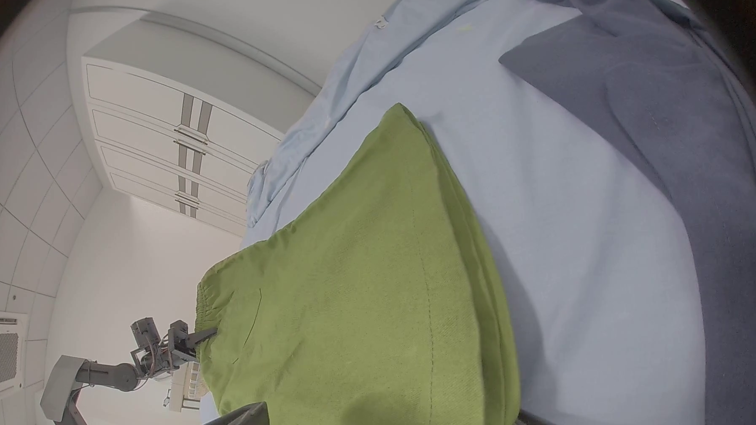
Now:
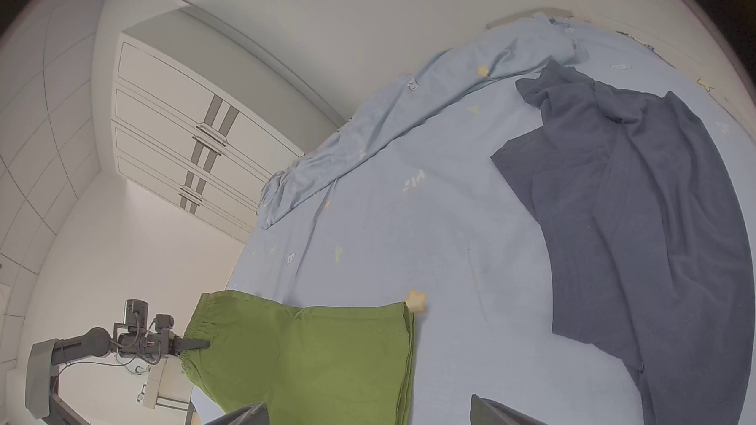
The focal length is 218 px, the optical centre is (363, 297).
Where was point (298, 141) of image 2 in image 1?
[281, 126]
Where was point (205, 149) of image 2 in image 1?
[189, 151]
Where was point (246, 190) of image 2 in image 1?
[239, 186]
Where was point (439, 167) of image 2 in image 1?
[416, 102]
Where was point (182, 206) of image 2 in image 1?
[182, 212]
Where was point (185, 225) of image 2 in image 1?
[189, 229]
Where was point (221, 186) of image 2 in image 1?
[213, 186]
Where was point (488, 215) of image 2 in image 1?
[518, 162]
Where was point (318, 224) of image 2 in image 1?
[281, 218]
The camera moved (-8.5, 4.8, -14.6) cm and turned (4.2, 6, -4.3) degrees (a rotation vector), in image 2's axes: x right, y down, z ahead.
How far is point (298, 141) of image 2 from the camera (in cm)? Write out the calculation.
Match in image 1: (281, 126)
Lens distortion: too large to triangulate
Depth by eye: about 111.9 cm
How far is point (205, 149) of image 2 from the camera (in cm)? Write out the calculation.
Match in image 1: (189, 151)
Lens distortion: too large to triangulate
Depth by eye: about 113.4 cm
